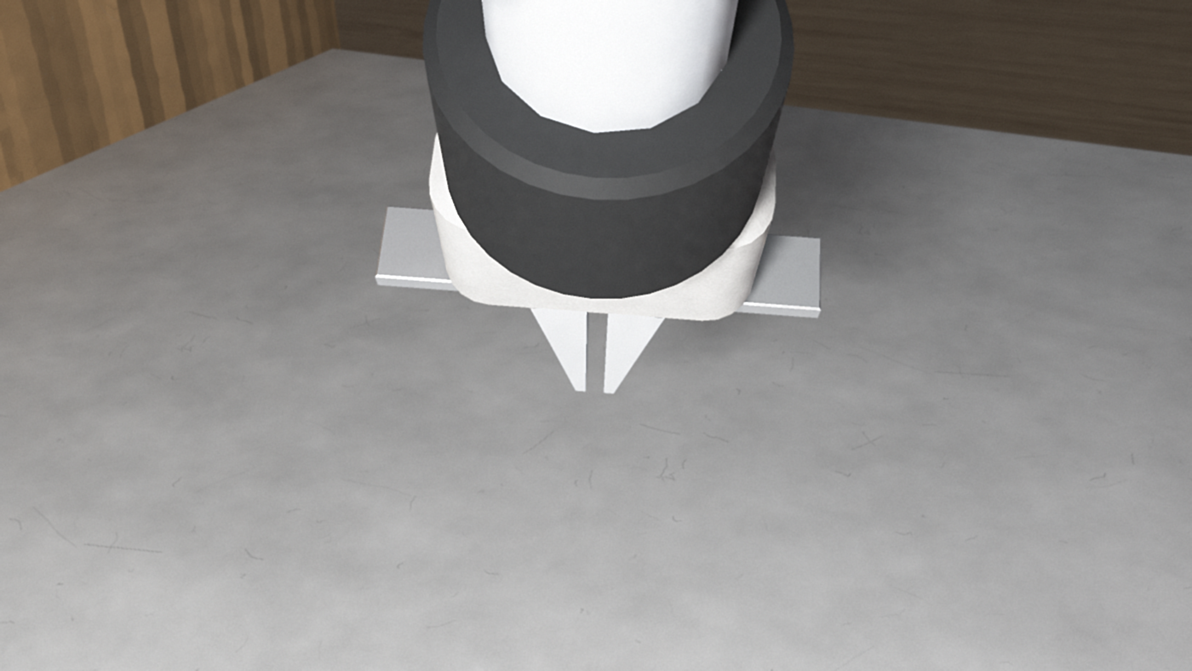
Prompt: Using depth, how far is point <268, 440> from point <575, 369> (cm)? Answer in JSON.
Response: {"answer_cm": 29.7}

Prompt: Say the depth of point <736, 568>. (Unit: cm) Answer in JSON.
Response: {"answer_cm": 55.5}

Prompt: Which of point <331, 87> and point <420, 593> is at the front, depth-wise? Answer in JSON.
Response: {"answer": "point <420, 593>"}

